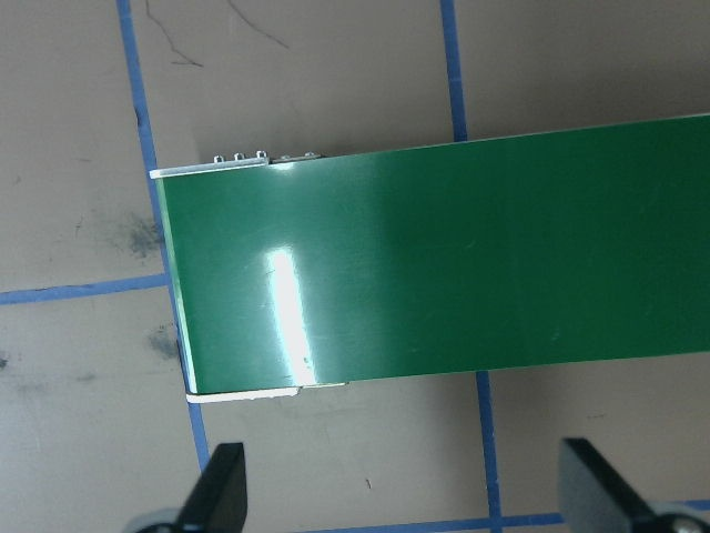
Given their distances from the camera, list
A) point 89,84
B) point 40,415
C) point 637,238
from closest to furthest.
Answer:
point 637,238 → point 89,84 → point 40,415

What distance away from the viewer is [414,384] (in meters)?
0.416

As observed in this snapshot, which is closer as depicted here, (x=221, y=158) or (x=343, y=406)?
(x=221, y=158)

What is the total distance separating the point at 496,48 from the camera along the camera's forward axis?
0.375 m

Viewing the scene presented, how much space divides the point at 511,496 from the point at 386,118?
32.3 centimetres

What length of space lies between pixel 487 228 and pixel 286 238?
130mm

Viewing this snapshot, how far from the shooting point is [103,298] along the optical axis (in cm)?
42.2

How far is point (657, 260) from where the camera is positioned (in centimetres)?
32.6

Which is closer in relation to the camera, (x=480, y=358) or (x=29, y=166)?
(x=480, y=358)

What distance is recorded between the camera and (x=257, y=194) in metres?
0.334

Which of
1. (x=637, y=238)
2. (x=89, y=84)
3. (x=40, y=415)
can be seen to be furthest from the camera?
(x=40, y=415)

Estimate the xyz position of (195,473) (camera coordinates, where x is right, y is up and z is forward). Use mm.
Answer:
(-142, -181, 440)

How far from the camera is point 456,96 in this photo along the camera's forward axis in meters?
0.382

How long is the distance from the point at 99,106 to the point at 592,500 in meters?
0.420

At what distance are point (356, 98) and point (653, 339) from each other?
265mm

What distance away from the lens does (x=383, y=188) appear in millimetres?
329

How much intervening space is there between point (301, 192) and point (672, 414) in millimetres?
340

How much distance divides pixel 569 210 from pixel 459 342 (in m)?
0.110

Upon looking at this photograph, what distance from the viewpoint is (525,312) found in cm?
33.4

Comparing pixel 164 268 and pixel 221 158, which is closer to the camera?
pixel 221 158

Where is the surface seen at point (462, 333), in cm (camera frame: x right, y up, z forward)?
(6.6, -4.6, 33.8)

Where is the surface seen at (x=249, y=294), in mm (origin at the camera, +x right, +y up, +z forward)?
(-75, -21, 344)

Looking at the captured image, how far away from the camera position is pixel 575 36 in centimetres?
37.1
